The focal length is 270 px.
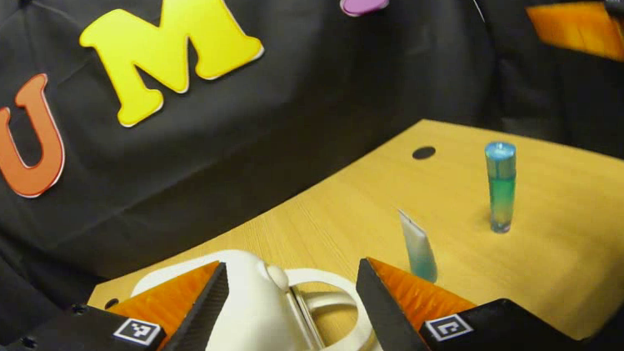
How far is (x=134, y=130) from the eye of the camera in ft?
1.410

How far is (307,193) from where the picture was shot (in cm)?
59.6

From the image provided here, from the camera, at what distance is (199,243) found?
0.555 metres

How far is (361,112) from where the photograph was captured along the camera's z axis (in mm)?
595

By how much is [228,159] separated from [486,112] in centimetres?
79.5

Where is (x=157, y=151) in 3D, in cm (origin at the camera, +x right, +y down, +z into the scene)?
(-30.7, -4.9, 45.9)

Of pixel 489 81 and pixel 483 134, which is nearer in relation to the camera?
pixel 483 134

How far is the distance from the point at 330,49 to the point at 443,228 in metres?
0.460

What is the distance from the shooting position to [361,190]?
526 mm

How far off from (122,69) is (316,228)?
51.7 centimetres

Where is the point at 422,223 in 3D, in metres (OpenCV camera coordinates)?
(0.170, 0.087, 0.377)

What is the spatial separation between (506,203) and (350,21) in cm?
53.3

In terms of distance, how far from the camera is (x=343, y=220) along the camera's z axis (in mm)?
466

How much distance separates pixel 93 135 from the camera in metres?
0.402

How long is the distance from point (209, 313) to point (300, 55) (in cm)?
53.4

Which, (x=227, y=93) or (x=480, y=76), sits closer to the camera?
(x=227, y=93)

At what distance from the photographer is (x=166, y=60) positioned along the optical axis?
0.408m

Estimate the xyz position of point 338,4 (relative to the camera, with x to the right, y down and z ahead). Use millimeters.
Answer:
(69, -443, 489)

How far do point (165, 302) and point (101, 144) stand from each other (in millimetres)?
507

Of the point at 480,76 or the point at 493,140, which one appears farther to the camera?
the point at 480,76

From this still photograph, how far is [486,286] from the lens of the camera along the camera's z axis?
0.764 ft

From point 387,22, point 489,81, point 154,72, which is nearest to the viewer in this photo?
point 154,72

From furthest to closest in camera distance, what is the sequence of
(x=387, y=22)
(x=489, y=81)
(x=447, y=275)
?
(x=489, y=81) > (x=387, y=22) > (x=447, y=275)
